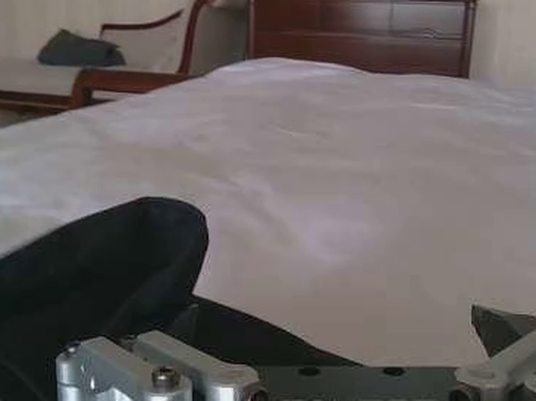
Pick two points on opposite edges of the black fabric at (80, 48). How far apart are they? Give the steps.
Actual size: about 44.0 cm
Edge pixels: (45, 46), (120, 51)
Size in the image = sqrt((120 - 45)^2 + (51 - 46)^2) = 75 px
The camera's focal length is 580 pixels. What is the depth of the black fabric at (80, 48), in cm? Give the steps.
Depth = focal length * actual size / size in the image = 580 * 44.0 / 75 = 340.3 cm
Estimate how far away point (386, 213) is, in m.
0.44
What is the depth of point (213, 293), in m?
0.33
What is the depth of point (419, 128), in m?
0.74
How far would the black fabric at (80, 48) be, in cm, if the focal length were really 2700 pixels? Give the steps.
Depth = focal length * actual size / size in the image = 2700 * 44.0 / 75 = 1584.0 cm
